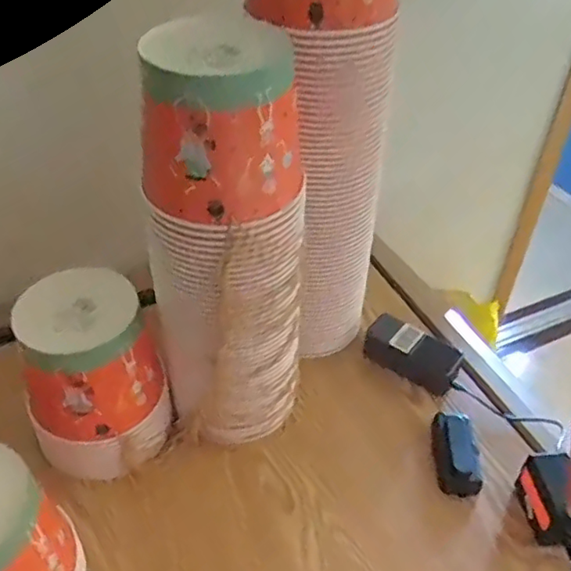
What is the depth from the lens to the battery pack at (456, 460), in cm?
75.6
